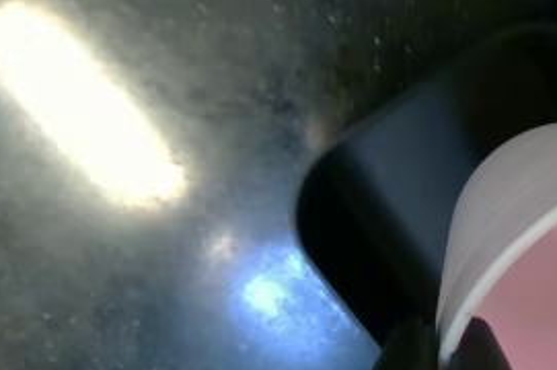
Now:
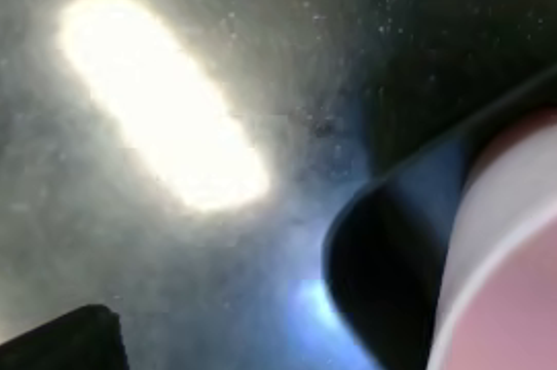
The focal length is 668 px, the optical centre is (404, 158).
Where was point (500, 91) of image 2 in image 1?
[433, 72]
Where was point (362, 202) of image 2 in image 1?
[321, 162]
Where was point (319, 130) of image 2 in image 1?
[279, 108]
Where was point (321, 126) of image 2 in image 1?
[281, 104]
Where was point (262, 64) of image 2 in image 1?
[228, 50]
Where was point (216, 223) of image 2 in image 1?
[188, 192]
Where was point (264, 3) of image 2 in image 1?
out of view
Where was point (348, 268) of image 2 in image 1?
[306, 228]
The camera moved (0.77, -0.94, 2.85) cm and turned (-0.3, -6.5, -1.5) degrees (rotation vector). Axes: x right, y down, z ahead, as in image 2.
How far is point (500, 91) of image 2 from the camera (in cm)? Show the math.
Same point in image 1: (433, 72)
Lens distortion: small
Without the rotation = (433, 72) rotated by (0.3, 6.5, 1.5) degrees = (512, 69)
Shift in y = 69 - 91 = -22 px
Pixels from centre = 69 - 158 = -89 px
Depth = (focal length * move down - pixels from centre * move ahead) / shift = (668 * (-0.94) - (-89) * 2.85) / (-22) = (-627.92 - (-253.65)) / (-22) = -374.27 / (-22) = 17.0 cm
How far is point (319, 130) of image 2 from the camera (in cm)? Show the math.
Same point in image 1: (279, 108)
Lens distortion: small
Without the rotation = (279, 108) rotated by (0.3, 6.5, 1.5) degrees = (357, 103)
Shift in x = 357 - 319 = 38 px
Pixels from centre = 357 - 404 = -47 px
Depth = (focal length * move right - pixels from centre * move ahead) / shift = (668 * 0.77 - (-47) * 2.85) / 38 = (514.36 - (-133.95)) / 38 = 648.31 / 38 = 17.1 cm
